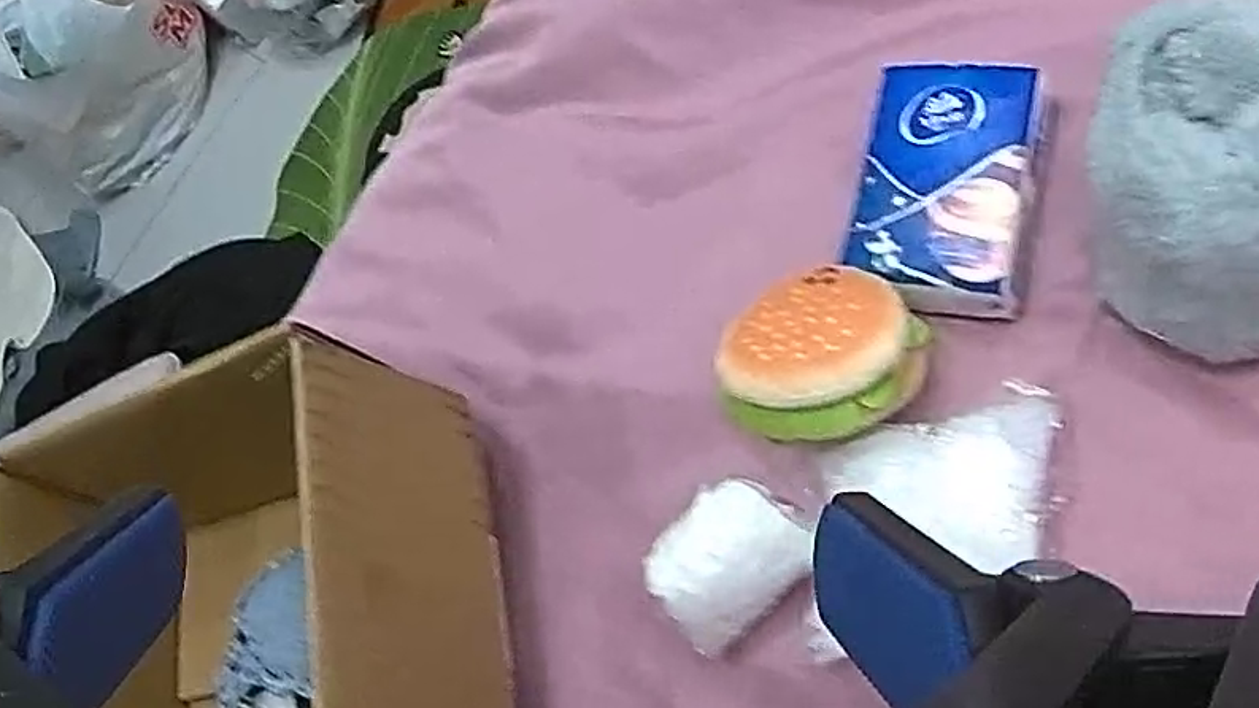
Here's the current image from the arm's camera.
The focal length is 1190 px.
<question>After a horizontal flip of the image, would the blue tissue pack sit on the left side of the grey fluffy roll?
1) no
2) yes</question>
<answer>1) no</answer>
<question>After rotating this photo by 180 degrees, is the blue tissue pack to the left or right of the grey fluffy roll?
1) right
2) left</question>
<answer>1) right</answer>
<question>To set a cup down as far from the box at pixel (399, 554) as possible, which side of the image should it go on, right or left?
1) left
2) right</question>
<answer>2) right</answer>
